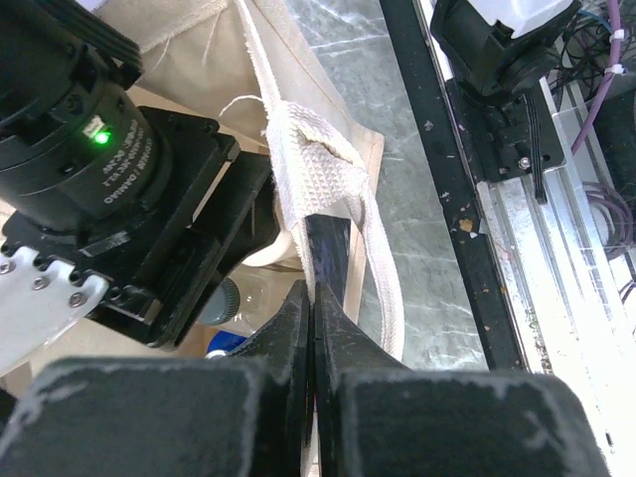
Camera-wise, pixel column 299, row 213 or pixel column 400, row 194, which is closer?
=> pixel column 299, row 213
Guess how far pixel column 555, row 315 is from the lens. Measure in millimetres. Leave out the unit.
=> 359
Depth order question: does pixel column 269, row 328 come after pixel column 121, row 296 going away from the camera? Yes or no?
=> no
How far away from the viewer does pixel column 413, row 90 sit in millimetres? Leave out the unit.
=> 420
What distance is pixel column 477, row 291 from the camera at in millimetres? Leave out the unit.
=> 398
